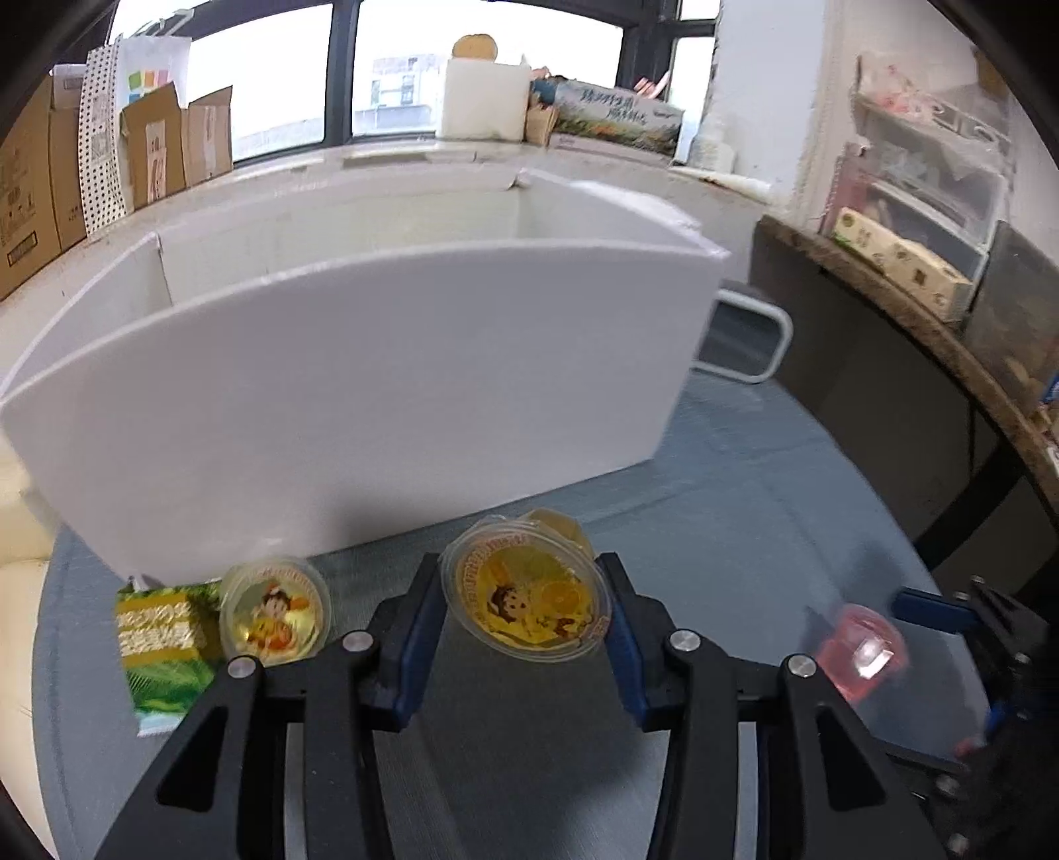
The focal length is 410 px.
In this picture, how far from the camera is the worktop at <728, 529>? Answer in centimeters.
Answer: Approximately 18.9 centimeters.
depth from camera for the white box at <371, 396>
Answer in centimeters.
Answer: Approximately 11.4 centimeters.
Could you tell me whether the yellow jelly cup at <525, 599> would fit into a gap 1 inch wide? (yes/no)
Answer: No.
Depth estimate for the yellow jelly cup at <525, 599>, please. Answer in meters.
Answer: Approximately 0.099 meters.
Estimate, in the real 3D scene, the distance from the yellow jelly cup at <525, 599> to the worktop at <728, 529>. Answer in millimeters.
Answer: Approximately 139 millimeters.
